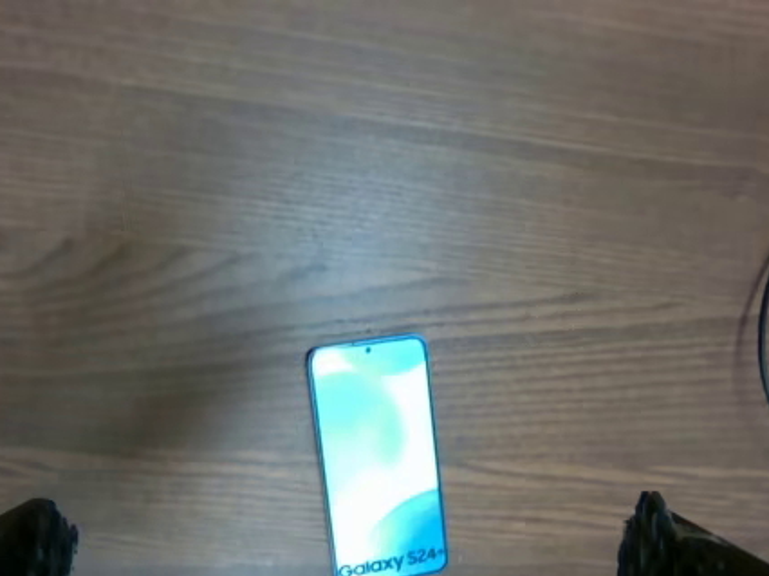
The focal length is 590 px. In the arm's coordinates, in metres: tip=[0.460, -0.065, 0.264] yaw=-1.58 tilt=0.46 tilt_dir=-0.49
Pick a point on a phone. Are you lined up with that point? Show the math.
Phone: at (370, 380)
Where the gripper would land: (250, 358)
Offset right in the picture ≈ 0.073 m
Offset up in the picture ≈ -0.013 m
Picture right, in the arm's axes = (cos(yaw), sin(yaw)) = (cos(-1.58), sin(-1.58)) = (-0.009, -1.000)
Picture up, in the arm's axes = (-sin(yaw), cos(yaw)) = (1.000, -0.009)
Move = offset right * picture right + offset up * picture up = 0.073 * (-0.009, -1.000) + (-0.013) * (1.000, -0.009) = (-0.014, -0.073) m
Goal = tip + move = (0.460, -0.065) + (-0.014, -0.073) = (0.446, -0.138) m
Length of the move = sqrt((-0.014)^2 + (-0.073)^2) = 0.074 m
Lined up (within 0.02 m)? 0.074 >= 0.02, so no
